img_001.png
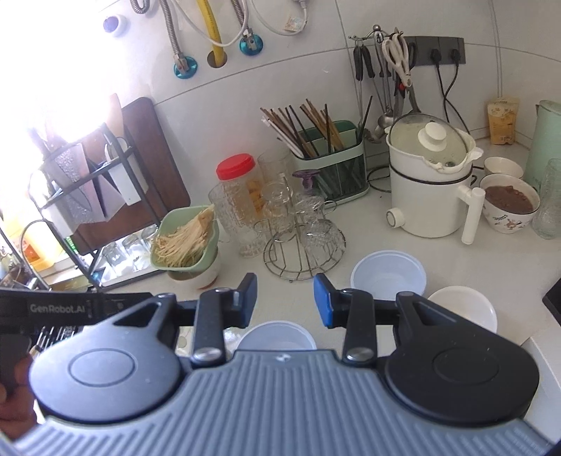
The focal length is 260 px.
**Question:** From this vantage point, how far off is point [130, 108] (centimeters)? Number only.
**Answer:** 48.4

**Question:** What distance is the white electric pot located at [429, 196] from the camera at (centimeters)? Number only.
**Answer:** 39.6

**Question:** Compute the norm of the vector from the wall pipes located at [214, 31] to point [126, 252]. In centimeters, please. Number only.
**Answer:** 57.8

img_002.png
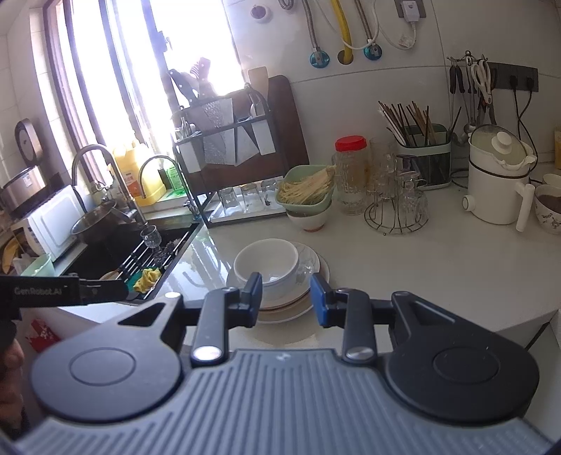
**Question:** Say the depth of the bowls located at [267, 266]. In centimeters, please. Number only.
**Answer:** 50.5

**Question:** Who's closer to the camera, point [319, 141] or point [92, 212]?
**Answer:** point [319, 141]

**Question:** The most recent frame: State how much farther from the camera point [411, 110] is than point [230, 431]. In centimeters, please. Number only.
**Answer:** 57.5

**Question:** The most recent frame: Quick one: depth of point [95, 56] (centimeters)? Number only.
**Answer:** 80.8

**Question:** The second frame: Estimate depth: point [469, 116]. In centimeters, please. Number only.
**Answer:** 58.0

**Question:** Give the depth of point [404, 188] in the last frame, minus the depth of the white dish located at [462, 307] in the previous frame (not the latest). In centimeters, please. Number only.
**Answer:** 23.0

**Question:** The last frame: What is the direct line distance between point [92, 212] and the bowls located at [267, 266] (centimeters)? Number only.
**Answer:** 106.8

